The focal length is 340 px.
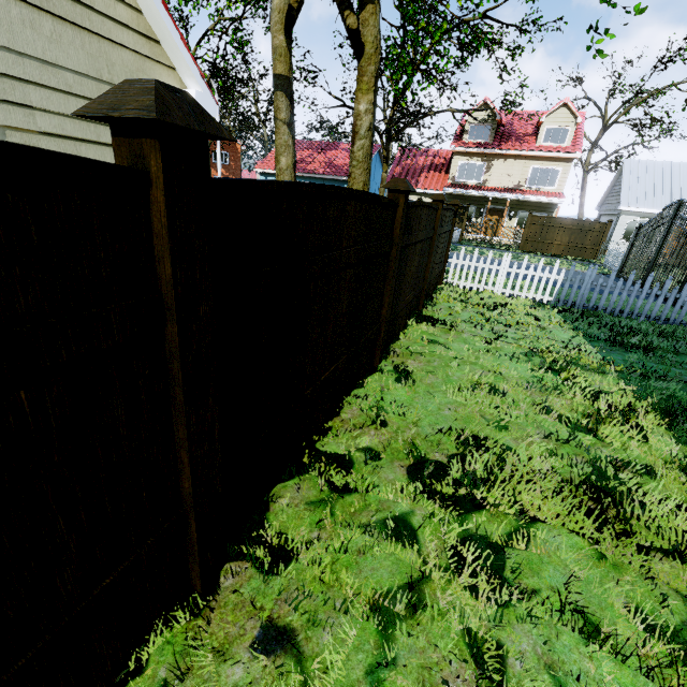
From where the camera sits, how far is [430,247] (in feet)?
22.0

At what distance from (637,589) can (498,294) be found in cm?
844

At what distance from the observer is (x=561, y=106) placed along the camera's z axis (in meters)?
22.8

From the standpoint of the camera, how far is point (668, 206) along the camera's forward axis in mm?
14188

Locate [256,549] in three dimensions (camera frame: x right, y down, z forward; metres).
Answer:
(-0.53, 1.25, 2.08)

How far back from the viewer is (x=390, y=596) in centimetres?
188

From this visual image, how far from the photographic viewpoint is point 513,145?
80.1 ft

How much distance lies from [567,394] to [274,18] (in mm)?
15032

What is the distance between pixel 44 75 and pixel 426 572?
6.31 m

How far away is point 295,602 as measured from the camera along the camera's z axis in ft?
6.01

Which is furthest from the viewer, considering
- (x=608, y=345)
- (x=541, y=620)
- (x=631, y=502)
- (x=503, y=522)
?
(x=608, y=345)

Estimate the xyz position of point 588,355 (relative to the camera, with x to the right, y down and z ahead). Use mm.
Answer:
(4036, 203, 5652)

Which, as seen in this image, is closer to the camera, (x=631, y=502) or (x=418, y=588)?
(x=418, y=588)

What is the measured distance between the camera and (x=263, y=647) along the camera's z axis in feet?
5.38

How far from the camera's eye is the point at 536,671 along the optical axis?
1.66 m

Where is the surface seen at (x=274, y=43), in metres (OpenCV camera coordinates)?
(-2.44, -10.58, 12.11)

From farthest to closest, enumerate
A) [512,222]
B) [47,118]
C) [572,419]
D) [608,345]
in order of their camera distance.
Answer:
[512,222], [608,345], [47,118], [572,419]

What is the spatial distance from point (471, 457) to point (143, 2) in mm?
7067

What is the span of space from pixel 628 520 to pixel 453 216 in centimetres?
820

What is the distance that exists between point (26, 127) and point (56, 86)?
0.65m

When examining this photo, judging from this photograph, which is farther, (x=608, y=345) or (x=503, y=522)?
(x=608, y=345)

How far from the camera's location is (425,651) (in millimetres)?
1693
